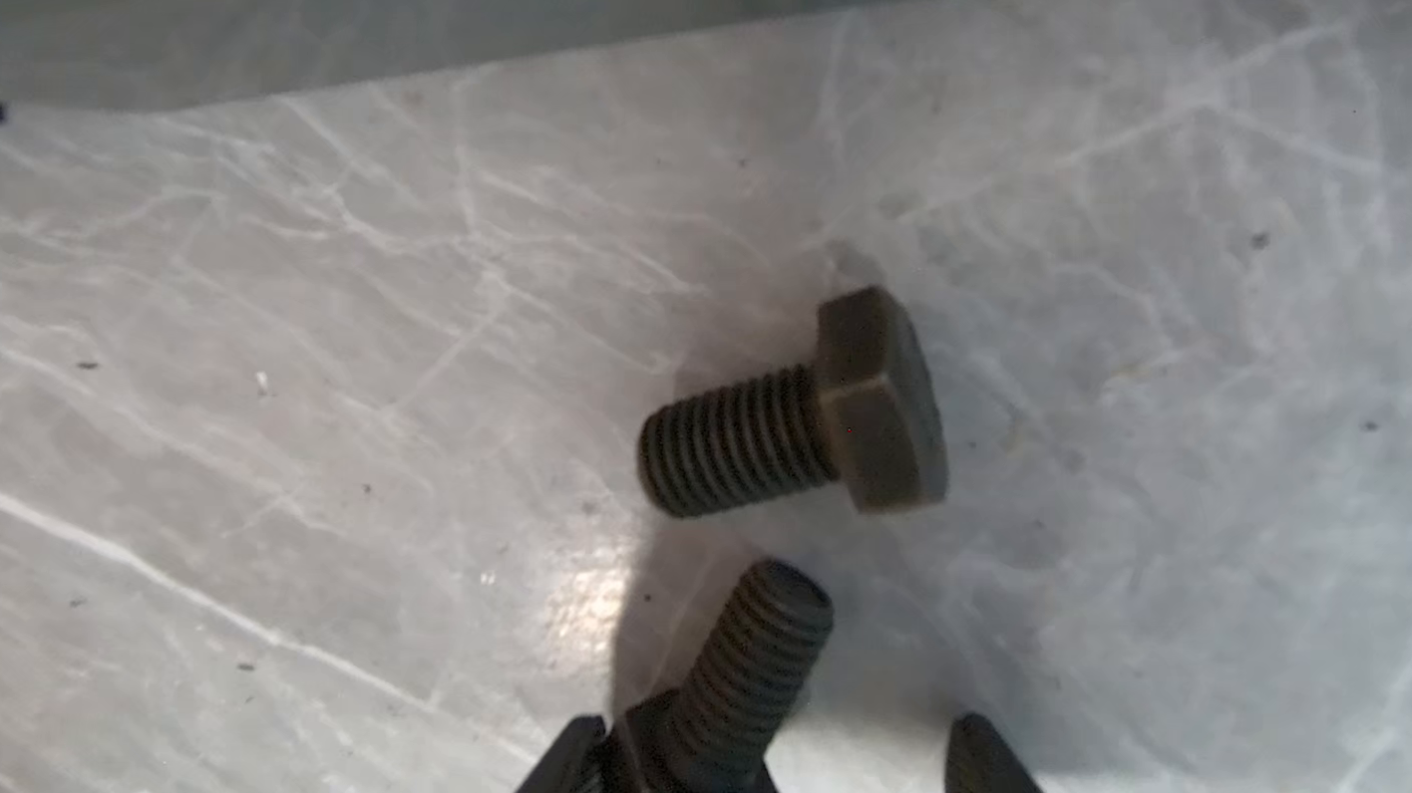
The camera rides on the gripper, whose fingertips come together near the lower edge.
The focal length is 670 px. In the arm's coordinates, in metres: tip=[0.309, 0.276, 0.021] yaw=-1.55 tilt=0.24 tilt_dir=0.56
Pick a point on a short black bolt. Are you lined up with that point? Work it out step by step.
Short black bolt: at (690, 782)
Going straight down, the gripper lands at: (770, 751)
Gap right in the picture ≈ -0.008 m
Gap up in the picture ≈ 0.005 m (measured parallel to the ground, though from here the point appears below the landing spot)
Picture right, in the arm's axes = (cos(yaw), sin(yaw)) = (cos(-1.55), sin(-1.55)) = (0.021, -1.000)
Picture up, in the arm's axes = (-sin(yaw), cos(yaw)) = (1.000, 0.021)
Move = gap right × picture right + gap up × picture up = -0.008 × (0.021, -1.000) + 0.005 × (1.000, 0.021) = (0.005, 0.008) m
Goal = tip + move = (0.309, 0.276) + (0.005, 0.008) = (0.314, 0.284) m
Length of the move = √(0.005² + 0.008²) = 0.009 m
Lined up (within 0.02 m)? 0.009 < 0.02, so yes
